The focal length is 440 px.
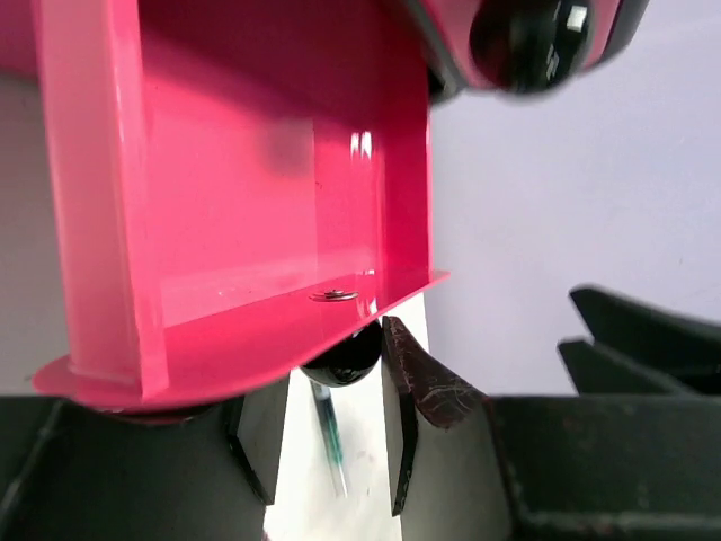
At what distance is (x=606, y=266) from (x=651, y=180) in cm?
10.5

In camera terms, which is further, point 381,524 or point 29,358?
point 381,524

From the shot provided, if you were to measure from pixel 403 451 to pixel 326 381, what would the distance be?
62 mm

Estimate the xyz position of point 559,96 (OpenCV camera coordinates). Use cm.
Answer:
(24.1, -20.7, 50.9)

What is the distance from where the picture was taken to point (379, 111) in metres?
0.207

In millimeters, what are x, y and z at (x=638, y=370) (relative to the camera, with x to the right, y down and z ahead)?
(126, 42, 193)

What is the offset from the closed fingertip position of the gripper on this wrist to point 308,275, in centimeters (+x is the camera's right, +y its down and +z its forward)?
(-1.2, -1.6, 2.4)

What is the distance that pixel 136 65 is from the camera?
6.6 centimetres

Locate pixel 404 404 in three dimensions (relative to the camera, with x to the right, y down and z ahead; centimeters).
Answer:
(1.0, 2.4, 8.2)

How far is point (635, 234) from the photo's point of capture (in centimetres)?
50.3

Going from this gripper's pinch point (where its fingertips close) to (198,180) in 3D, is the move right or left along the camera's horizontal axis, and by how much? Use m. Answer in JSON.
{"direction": "left", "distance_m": 0.036}

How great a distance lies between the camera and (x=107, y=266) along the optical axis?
0.227 feet

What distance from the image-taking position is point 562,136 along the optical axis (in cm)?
51.5

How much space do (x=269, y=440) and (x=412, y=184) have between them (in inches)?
5.60

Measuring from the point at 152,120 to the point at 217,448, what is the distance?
0.254 feet

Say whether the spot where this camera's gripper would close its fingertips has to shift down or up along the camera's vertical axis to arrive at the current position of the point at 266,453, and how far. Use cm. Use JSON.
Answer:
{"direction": "down", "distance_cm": 2.7}

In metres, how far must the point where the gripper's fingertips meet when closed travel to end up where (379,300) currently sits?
0.017

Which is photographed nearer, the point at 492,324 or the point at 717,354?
the point at 717,354

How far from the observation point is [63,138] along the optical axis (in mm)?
69

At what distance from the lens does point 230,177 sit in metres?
0.131

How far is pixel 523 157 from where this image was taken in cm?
53.5

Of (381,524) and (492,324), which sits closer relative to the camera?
(381,524)

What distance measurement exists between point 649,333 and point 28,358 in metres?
0.269

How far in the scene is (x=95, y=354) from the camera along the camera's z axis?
0.073 metres

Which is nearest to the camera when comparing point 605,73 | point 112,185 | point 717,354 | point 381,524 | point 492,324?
point 112,185

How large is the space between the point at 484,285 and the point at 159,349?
54.7 centimetres

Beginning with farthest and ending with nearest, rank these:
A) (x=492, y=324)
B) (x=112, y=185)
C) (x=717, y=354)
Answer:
(x=492, y=324) > (x=717, y=354) > (x=112, y=185)
